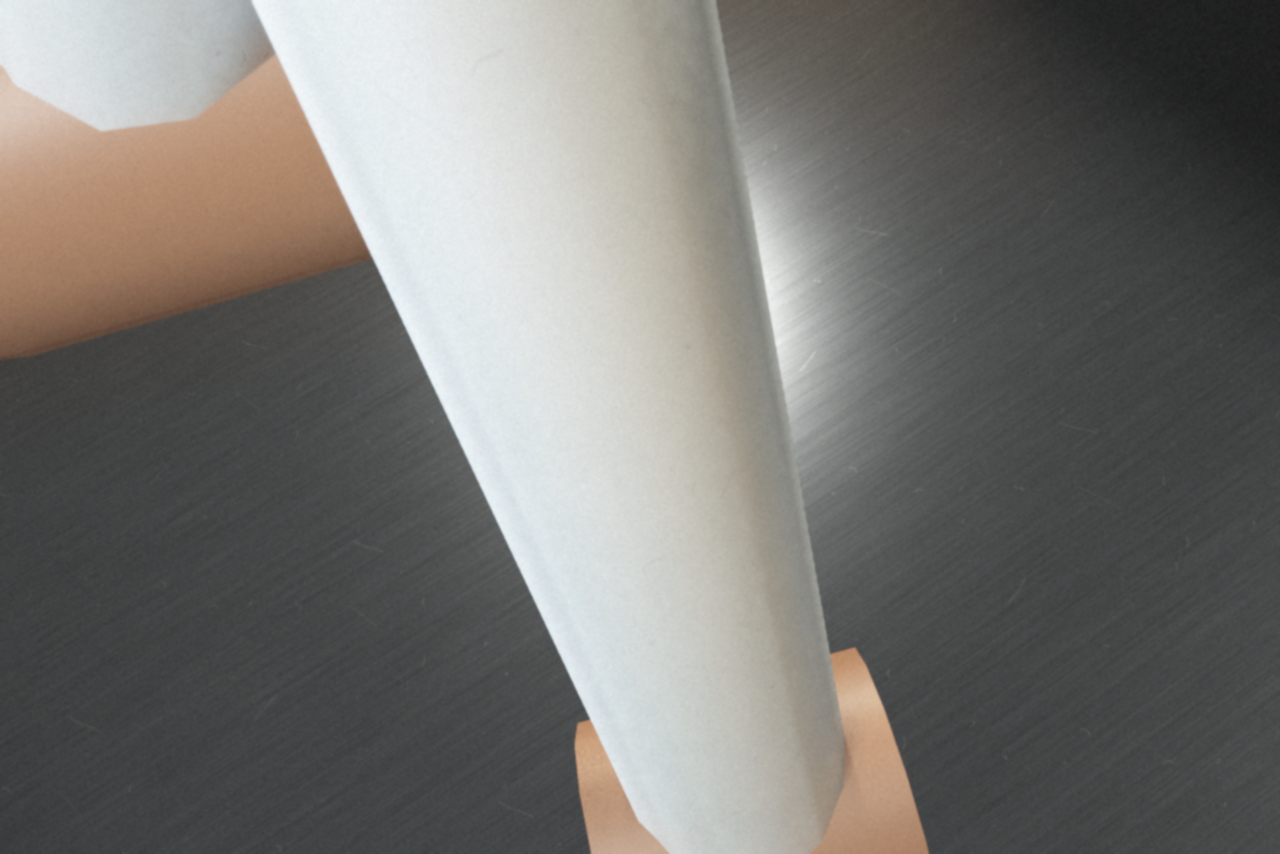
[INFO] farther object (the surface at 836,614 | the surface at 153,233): surface at 836,614
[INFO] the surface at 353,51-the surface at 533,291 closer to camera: surface at 353,51
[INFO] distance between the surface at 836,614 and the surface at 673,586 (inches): 16.7
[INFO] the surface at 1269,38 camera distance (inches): 33.7
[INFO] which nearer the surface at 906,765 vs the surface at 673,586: surface at 673,586
